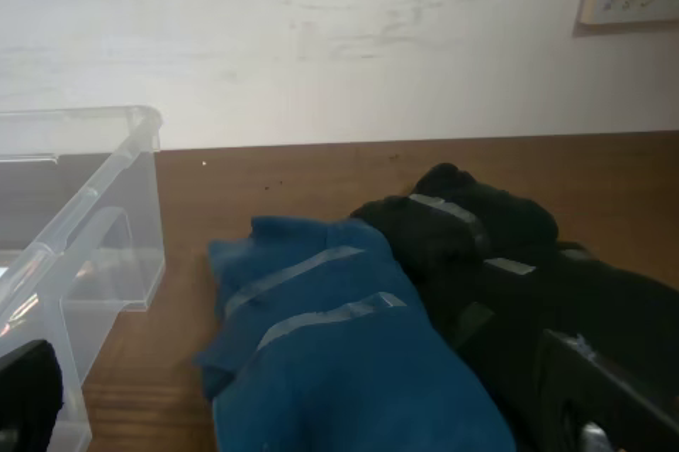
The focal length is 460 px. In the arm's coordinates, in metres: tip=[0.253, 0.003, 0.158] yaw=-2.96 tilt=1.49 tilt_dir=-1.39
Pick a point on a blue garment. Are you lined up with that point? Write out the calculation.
Blue garment: pixel (336, 377)
Spot straight below the gripper: below the picture
Gap right in the picture ≈ 0.021 m
Gap up in the picture ≈ 0.070 m
Picture right, in the arm's axes = (cos(yaw), sin(yaw)) = (cos(-2.96), sin(-2.96)) = (-0.984, -0.181)
Picture up, in the arm's axes = (-sin(yaw), cos(yaw)) = (0.181, -0.984)
Move = gap right × picture right + gap up × picture up = 0.021 × (-0.984, -0.181) + 0.070 × (0.181, -0.984) = (-0.008, -0.073) m
Target = tip + move = (0.253, 0.003) + (-0.008, -0.073) = (0.245, -0.070) m
Distance to move = √((-0.008)² + (-0.073)²) = 0.073 m
Lined up (within 0.02 m)? 0.073 ≥ 0.02, so no
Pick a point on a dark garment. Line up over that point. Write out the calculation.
Dark garment: pixel (459, 220)
Spot straight below the gripper: below the picture
Gap right in the picture ≈ 0.134 m
Gap up in the picture ≈ 0.238 m
Picture right, in the arm's axes = (cos(yaw), sin(yaw)) = (cos(-2.96), sin(-2.96)) = (-0.984, -0.181)
Picture up, in the arm's axes = (-sin(yaw), cos(yaw)) = (0.181, -0.984)
Move = gap right × picture right + gap up × picture up = 0.134 × (-0.984, -0.181) + 0.238 × (0.181, -0.984) = (-0.089, -0.258) m
Target = tip + move = (0.253, 0.003) + (-0.089, -0.258) = (0.164, -0.255) m
Distance to move = √((-0.089)² + (-0.258)²) = 0.273 m
Lined up before the move (within 0.02 m)? 0.273 ≥ 0.02, so no
